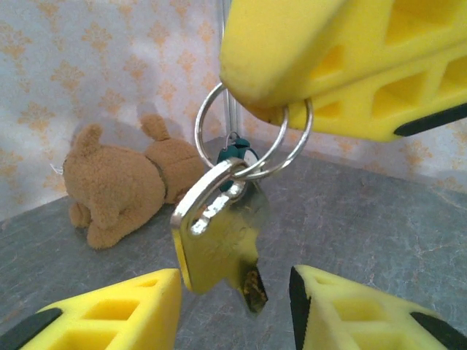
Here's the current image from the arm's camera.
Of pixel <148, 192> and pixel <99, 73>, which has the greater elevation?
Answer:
Pixel <99, 73>.
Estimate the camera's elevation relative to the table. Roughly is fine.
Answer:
10 in.
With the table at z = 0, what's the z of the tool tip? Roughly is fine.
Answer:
8 in.
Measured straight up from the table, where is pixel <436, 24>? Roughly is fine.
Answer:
10 in.
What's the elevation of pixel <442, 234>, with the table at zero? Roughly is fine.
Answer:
0 in.
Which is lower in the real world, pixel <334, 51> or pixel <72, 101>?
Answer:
Pixel <72, 101>.
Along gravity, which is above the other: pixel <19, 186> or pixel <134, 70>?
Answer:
Pixel <134, 70>.
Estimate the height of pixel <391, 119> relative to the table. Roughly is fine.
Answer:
10 in.
